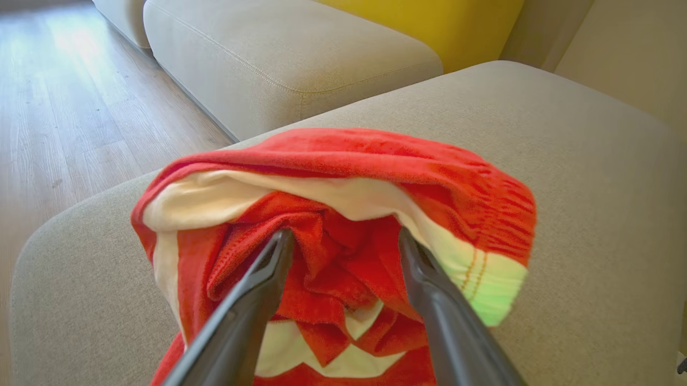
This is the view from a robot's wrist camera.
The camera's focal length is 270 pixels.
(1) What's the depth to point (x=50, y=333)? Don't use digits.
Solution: eight inches
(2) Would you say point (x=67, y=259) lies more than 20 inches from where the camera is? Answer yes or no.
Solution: no
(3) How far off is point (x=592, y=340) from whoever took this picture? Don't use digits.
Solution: eight inches
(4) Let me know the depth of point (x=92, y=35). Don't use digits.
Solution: sixty-one inches
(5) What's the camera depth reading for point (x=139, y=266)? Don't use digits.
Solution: nine inches
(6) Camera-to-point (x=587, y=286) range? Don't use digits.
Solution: nine inches
